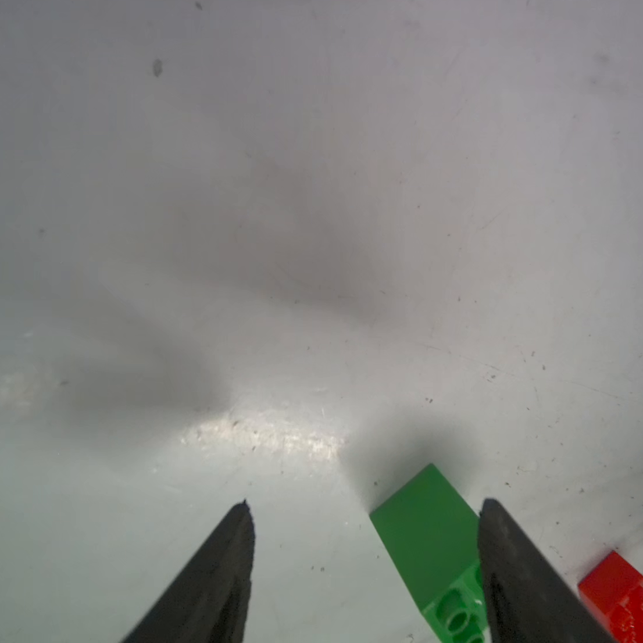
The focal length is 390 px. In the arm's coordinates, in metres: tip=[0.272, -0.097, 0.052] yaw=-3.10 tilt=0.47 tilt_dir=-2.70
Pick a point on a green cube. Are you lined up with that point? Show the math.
Green cube: pixel (433, 554)
Where the gripper would land: (300, 429)
Gap right in the image ≈ 0.007 m
Gap up in the image ≈ 0.009 m, after correcting for the viewing angle (in raw pixels, the point is below the landing spot)
Image right, in the arm's axes = (cos(yaw), sin(yaw)) = (cos(-3.10), sin(-3.10)) = (-0.999, -0.042)
Image up, in the arm's axes = (-sin(yaw), cos(yaw)) = (0.042, -0.999)
Move = gap right × image right + gap up × image up = 0.007 × (-0.999, -0.042) + 0.009 × (0.042, -0.999) = (-0.007, -0.009) m
New position = tip + move = (0.272, -0.097) + (-0.007, -0.009) = (0.265, -0.106) m
Length of the move = √((-0.007)² + (-0.009)²) = 0.011 m
Lined up (within 0.02 m)? 0.011 < 0.02, so yes
